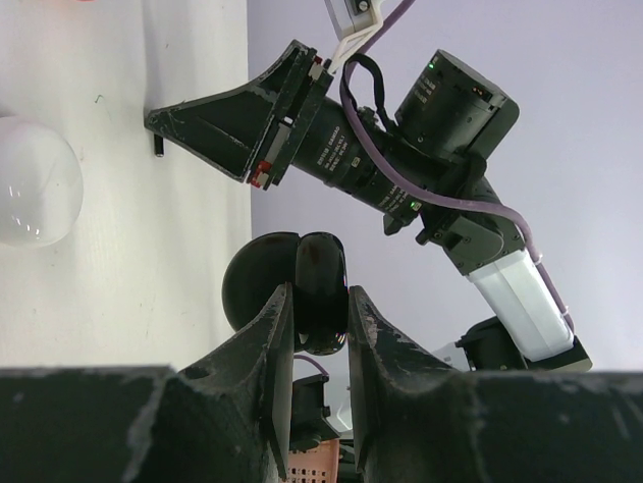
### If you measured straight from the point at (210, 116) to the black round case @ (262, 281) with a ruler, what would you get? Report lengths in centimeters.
16.7 centimeters

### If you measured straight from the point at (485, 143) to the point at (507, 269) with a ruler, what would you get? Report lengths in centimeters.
11.9 centimeters

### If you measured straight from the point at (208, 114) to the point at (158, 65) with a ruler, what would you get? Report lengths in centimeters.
7.1 centimeters

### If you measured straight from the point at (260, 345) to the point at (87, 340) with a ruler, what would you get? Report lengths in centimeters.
16.9 centimeters

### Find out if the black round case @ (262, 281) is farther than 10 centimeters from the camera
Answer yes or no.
yes

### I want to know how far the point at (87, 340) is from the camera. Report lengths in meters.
0.212 meters

